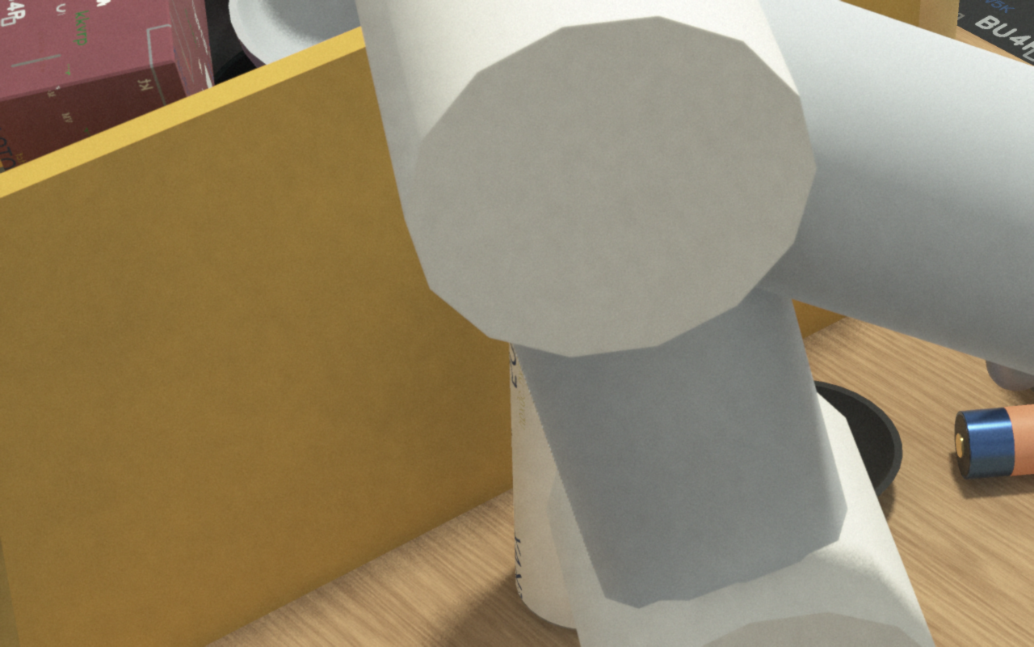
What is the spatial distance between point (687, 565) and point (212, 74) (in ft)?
1.101

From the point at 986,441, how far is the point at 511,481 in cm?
17.8

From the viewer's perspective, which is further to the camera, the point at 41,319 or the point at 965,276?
the point at 41,319

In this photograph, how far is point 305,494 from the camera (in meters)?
1.002

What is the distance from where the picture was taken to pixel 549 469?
96.3 cm

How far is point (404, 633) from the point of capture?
1.013m

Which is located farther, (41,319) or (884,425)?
(884,425)

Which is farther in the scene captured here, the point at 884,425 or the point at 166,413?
the point at 884,425

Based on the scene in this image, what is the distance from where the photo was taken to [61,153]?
34.14 inches

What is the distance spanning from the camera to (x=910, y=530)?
1.049 metres

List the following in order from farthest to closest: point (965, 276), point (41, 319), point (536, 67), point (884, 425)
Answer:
point (884, 425) > point (41, 319) > point (965, 276) > point (536, 67)

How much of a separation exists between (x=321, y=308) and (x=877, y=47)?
1.052 feet

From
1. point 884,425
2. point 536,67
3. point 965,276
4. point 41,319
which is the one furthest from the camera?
point 884,425

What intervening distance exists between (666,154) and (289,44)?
1.393 ft

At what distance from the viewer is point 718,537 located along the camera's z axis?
75.4 cm

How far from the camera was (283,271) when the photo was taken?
938mm

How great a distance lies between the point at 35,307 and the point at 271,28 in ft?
0.690

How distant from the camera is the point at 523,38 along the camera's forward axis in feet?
2.068

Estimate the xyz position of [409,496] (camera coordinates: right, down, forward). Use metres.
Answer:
(-0.039, 0.063, 1.038)

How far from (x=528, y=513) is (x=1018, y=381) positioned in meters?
0.211

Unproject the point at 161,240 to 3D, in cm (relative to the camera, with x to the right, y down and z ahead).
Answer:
(-11.2, -2.6, 89.8)

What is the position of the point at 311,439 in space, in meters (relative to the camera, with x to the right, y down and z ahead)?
(-0.072, 0.040, 0.989)

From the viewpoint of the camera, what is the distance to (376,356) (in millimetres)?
988
